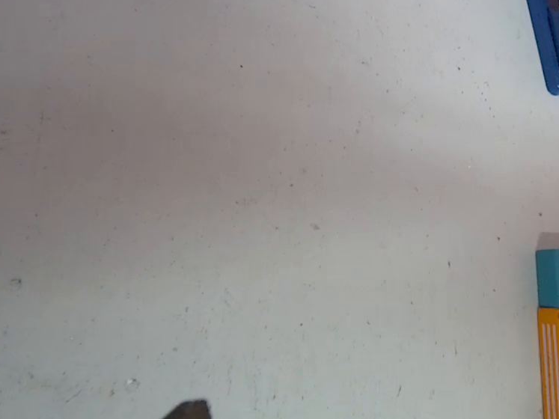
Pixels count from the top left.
what depth is point [397, 227] at
Give it in mm.
Roughly 230 millimeters from the viewpoint.
Of point [407, 60] and point [142, 338], which sits deeper in the scene?
It's point [407, 60].
Is point [454, 199] at less than 400 millimeters from the camera?
Yes.
How far does point [224, 118] sit from point [147, 329]? Give it in mm.
About 75 millimeters.
Please estimate how far point [222, 255] lies from point [142, 338]. Give it in mm.
I get 34 millimeters.
From this vantage point, how far off is point [224, 118]? Give it in mm.
Roughly 212 millimeters from the viewpoint.
What distance separates point [222, 255] from the camera? Give it in mm.
206 millimeters or so.
